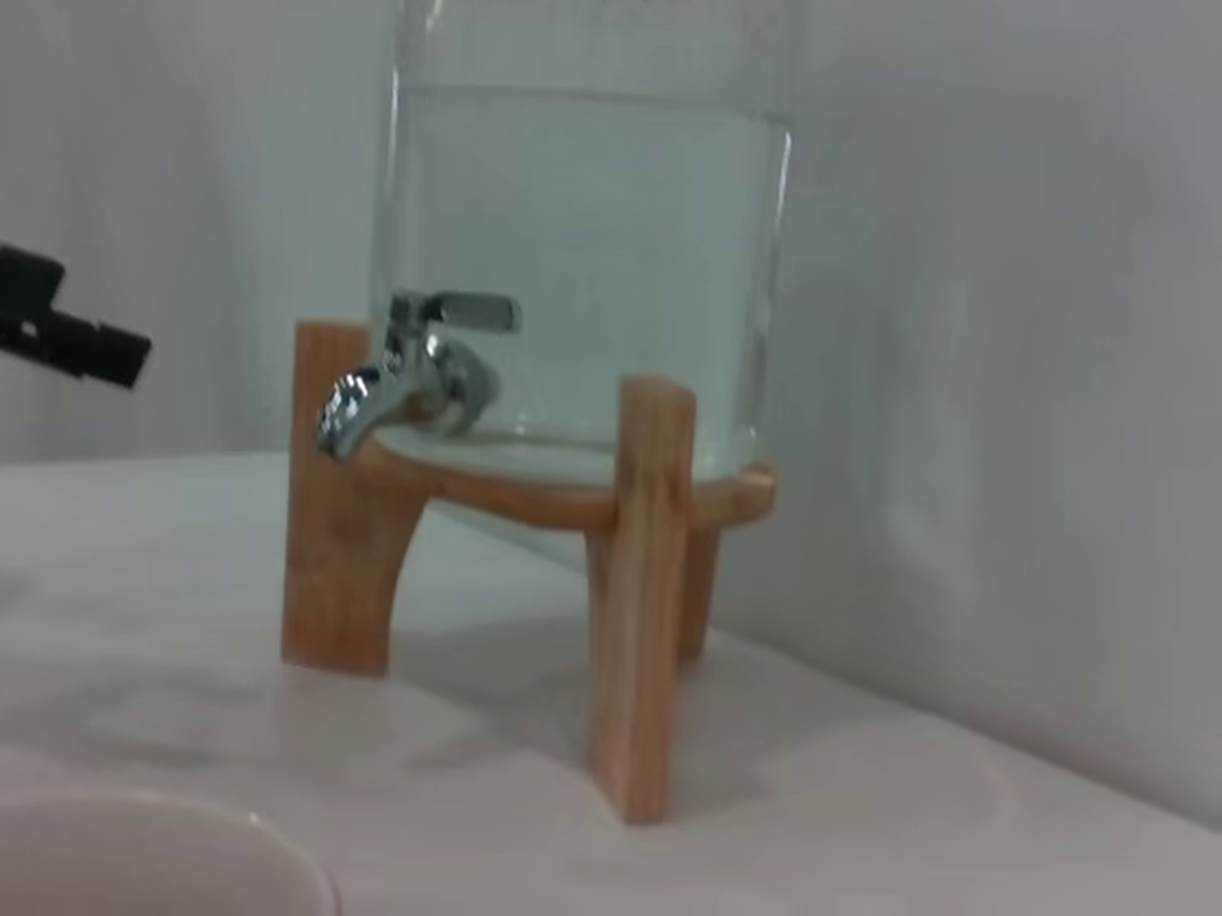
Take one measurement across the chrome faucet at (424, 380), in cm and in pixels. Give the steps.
Actual span: about 3.8 cm
Opposite edges: (383, 353), (479, 417)
Span in pixels = sqrt((479 - 383)^2 + (417 - 353)^2) = 115 px
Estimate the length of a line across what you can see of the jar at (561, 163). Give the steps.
Actual span: about 13.5 cm
Opposite edges: (387, 143), (784, 189)
Span in pixels = sqrt((784 - 387)^2 + (189 - 143)^2) = 400 px
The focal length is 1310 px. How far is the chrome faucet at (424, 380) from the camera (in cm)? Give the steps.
Depth = focal length * actual span / span in pixels = 1310 * 3.8 / 115 = 43.3 cm
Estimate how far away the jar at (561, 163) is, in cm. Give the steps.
Depth = focal length * actual span / span in pixels = 1310 * 13.5 / 400 = 44.2 cm
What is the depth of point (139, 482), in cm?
85.3
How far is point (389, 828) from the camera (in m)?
0.43
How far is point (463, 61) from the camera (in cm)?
42.2
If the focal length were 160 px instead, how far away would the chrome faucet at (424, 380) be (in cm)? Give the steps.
Depth = focal length * actual span / span in pixels = 160 * 3.8 / 115 = 5.3 cm
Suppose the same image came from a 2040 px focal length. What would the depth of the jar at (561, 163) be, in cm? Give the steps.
Depth = focal length * actual span / span in pixels = 2040 * 13.5 / 400 = 68.8 cm
